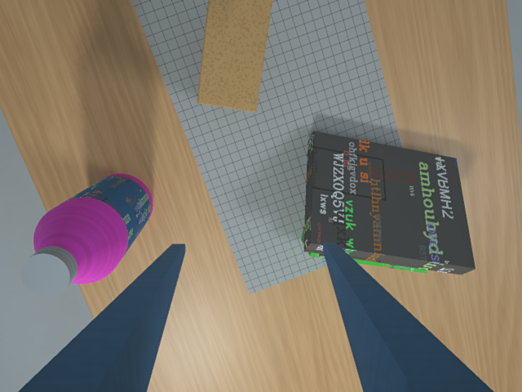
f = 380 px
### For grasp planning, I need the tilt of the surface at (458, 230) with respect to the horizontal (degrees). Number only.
40

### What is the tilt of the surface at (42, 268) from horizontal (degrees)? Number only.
0

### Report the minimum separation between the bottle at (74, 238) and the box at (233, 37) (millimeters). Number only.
113

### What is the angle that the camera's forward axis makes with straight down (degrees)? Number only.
14

